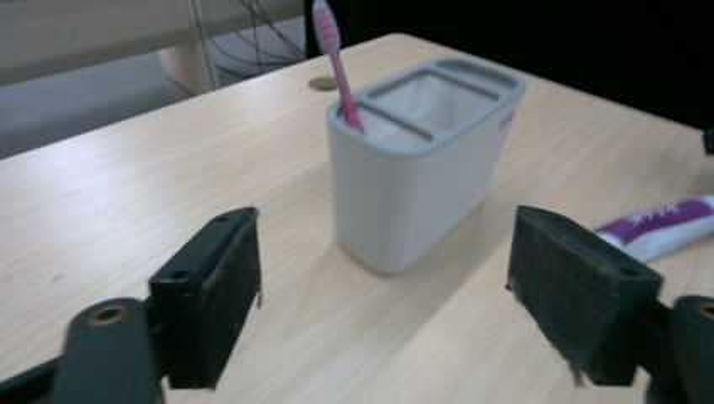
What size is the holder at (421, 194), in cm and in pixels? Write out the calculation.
True size ~ 17.2 cm
Opposite edges: (364, 261), (442, 58)
Size in pixels = sqrt((442 - 364)**2 + (261 - 58)**2) = 217 px
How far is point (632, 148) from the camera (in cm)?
42.7
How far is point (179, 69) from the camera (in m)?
1.692
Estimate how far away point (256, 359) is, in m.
0.222
